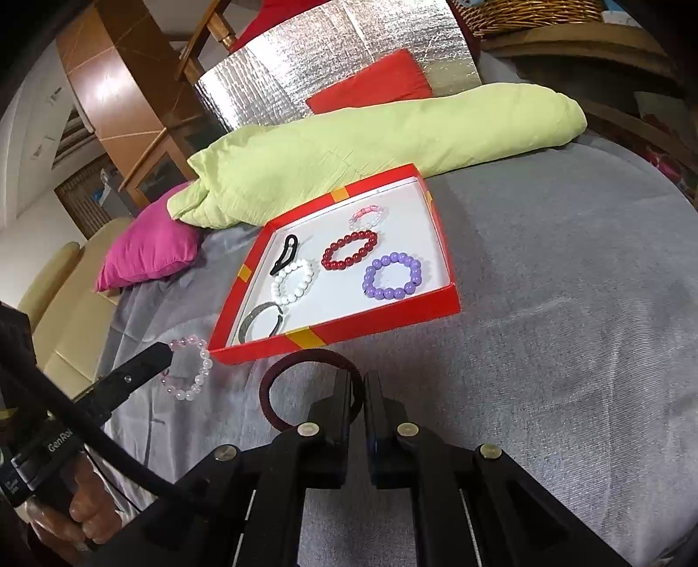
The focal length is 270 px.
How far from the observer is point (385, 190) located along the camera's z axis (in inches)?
14.70

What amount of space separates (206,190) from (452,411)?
1.968 ft

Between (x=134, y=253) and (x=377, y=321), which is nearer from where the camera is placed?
(x=377, y=321)

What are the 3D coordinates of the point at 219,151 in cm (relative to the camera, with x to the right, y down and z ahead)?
(-30.6, -35.7, 48.1)

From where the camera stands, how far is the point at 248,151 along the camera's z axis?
42.8 centimetres

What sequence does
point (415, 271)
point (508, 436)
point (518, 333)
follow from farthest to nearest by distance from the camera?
point (415, 271) > point (518, 333) > point (508, 436)

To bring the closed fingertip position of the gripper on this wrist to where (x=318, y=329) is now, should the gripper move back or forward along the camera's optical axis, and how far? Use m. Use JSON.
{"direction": "forward", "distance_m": 0.084}

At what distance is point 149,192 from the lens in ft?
2.760

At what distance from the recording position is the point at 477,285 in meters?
0.199

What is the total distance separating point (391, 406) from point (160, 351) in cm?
15.6

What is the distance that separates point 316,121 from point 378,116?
0.376 ft

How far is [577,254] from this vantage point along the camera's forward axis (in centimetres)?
16.9

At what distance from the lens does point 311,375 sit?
21.6 centimetres

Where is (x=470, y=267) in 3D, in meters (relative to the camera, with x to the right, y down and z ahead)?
(0.101, -0.035, 0.215)

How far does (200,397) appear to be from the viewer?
26.1 centimetres

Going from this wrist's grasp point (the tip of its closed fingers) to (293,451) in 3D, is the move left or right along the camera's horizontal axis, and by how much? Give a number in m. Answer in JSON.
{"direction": "left", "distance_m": 0.018}

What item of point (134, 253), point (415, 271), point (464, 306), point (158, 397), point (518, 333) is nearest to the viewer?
point (518, 333)

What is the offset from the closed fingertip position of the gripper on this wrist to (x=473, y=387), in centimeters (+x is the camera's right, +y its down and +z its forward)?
(7.5, 1.3, 2.3)

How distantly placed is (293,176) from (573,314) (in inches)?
17.37

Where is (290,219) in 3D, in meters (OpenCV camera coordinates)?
(-0.108, -0.150, 0.430)

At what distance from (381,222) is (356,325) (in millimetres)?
163

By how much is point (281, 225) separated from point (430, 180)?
0.258 metres

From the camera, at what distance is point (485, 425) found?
0.134 metres

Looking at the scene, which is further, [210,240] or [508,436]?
[210,240]

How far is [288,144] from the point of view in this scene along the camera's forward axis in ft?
1.289

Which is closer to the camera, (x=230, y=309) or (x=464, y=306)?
(x=464, y=306)

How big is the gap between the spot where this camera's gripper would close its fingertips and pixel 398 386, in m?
0.059
